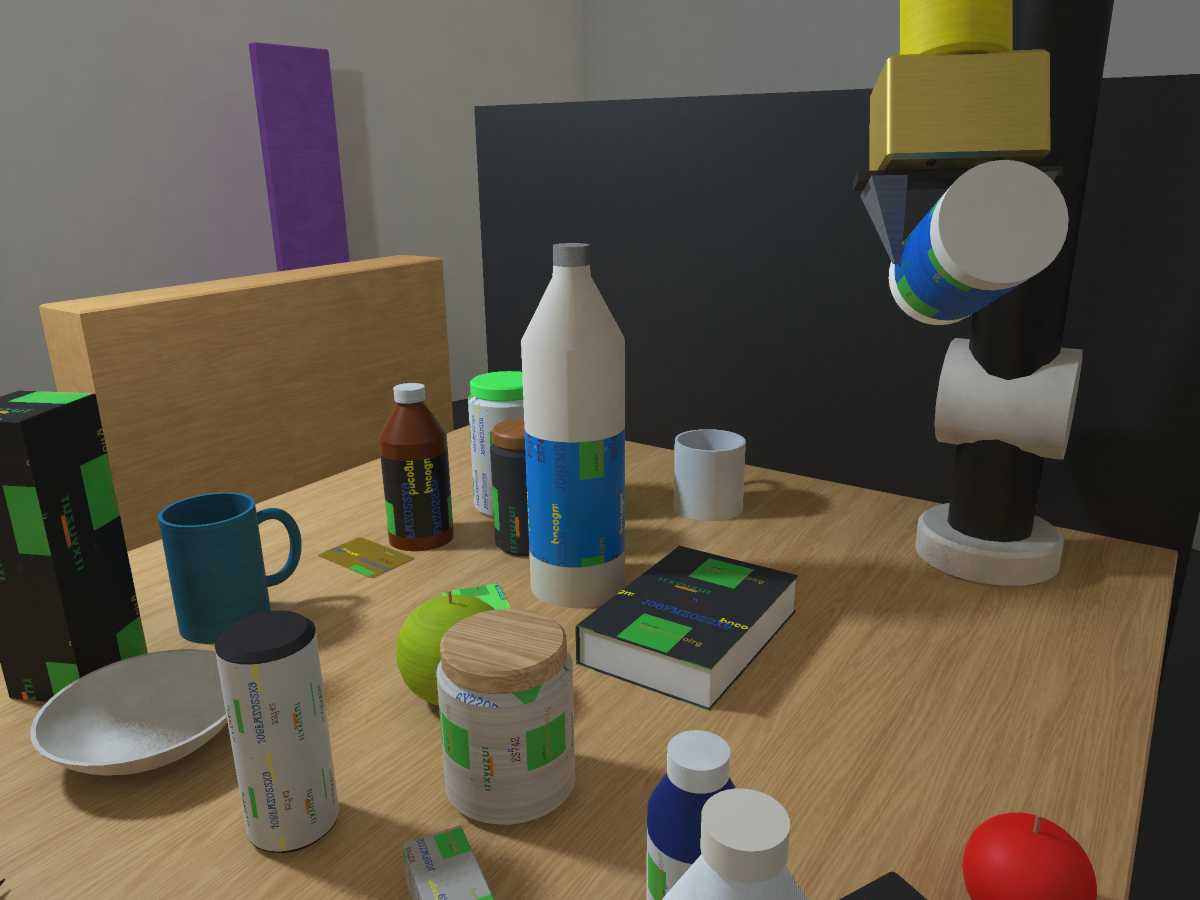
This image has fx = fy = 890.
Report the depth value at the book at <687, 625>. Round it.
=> roughly 69 cm
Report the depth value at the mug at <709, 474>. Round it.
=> roughly 95 cm
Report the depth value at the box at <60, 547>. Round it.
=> roughly 62 cm
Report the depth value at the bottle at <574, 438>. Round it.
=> roughly 73 cm
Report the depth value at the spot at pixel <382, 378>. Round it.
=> roughly 196 cm
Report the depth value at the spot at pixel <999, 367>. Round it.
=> roughly 78 cm
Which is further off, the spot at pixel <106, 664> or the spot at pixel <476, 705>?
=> the spot at pixel <106, 664>
